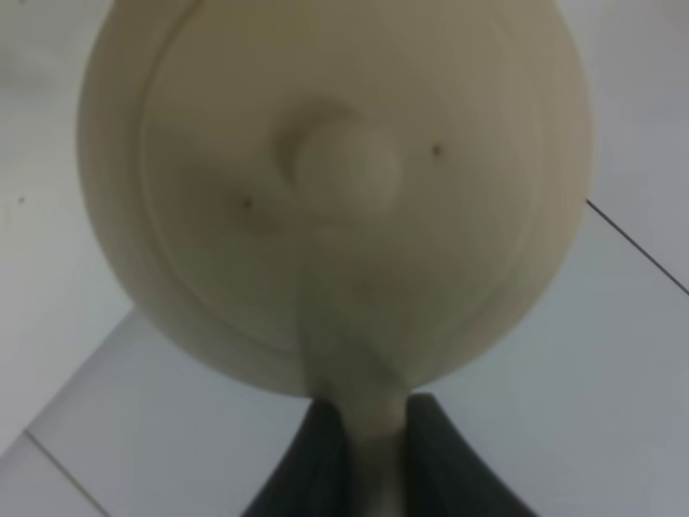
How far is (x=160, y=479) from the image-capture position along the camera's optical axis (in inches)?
19.70

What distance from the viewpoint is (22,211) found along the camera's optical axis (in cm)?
24.0

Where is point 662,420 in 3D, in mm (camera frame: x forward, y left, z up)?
(472, -231, -114)

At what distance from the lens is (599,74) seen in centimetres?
42.4

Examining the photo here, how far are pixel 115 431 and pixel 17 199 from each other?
313 mm

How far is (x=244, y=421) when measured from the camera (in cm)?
49.2

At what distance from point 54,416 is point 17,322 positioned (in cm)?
21.3

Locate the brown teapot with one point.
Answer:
[335, 183]

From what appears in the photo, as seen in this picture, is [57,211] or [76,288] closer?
[57,211]

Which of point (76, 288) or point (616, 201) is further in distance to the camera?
point (616, 201)

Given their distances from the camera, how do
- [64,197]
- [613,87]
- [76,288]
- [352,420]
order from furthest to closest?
[613,87]
[76,288]
[64,197]
[352,420]

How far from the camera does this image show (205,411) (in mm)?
493

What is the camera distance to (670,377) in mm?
467

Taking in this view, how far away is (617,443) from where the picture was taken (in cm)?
47.7

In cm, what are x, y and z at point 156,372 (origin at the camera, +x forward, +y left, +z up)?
(49.6, 14.1, -8.3)

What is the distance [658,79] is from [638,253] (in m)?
0.12

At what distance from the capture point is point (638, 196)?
44.0 centimetres

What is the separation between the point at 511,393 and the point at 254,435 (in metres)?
0.20
